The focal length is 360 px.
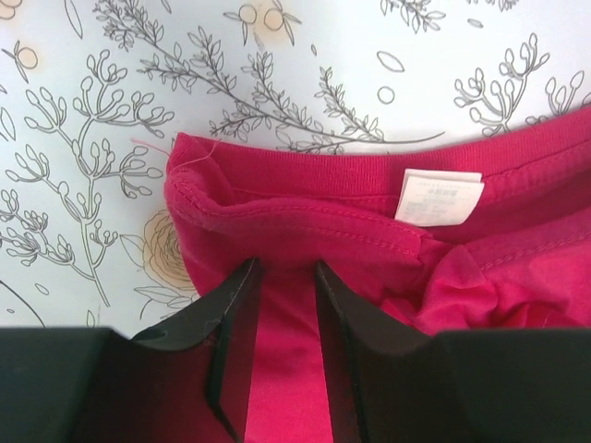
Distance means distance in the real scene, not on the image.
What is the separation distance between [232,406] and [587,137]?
15.3 cm

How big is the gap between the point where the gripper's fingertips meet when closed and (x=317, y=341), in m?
0.038

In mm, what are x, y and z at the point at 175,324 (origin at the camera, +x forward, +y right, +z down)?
(80, -25, 22)

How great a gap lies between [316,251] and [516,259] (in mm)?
71

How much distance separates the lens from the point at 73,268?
0.153 metres

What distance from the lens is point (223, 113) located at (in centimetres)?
13.3

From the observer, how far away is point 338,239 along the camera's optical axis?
13.6cm

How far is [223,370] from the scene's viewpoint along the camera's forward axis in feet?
0.230

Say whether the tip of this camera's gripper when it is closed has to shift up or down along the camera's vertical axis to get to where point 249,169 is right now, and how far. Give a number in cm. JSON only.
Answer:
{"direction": "up", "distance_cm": 3.9}

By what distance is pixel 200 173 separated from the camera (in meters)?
0.132

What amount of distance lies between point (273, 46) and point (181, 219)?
0.069 m

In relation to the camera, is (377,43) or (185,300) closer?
(377,43)

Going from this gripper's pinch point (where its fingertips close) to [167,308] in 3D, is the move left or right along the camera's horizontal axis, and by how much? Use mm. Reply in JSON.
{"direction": "left", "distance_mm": 52}

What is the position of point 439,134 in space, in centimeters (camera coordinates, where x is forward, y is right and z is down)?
(13.6, 5.7, -3.4)

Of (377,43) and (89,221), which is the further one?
(89,221)

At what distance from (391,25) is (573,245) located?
99mm

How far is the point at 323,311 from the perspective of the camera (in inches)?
3.88

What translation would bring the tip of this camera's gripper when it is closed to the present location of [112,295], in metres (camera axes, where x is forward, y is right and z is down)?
(0.008, -0.076, 0.013)

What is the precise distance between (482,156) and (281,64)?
82 mm

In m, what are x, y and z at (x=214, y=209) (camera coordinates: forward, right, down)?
(0.126, -0.026, -0.005)

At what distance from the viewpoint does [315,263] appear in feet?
0.463

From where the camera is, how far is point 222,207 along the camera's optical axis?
12.7 cm

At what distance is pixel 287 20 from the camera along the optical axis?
124 millimetres

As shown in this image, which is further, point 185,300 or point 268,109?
point 185,300

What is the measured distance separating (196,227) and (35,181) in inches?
2.72
